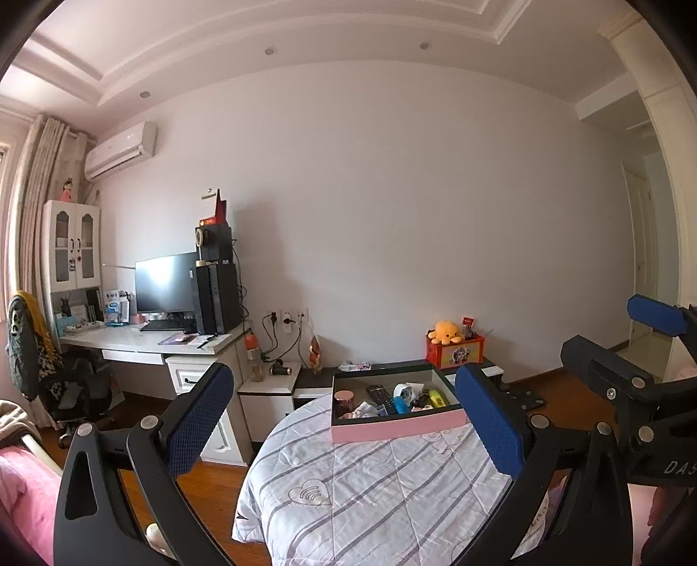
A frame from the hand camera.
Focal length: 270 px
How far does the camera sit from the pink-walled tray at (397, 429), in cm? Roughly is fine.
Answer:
47 centimeters or so.
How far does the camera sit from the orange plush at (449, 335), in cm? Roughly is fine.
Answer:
143 centimeters or so.
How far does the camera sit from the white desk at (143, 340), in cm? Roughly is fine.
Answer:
120 centimeters or so.
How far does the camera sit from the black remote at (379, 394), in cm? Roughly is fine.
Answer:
62 centimeters or so.
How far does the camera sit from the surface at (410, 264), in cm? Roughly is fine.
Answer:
160 centimeters or so.
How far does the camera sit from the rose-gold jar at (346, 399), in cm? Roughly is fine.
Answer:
55 centimeters or so.
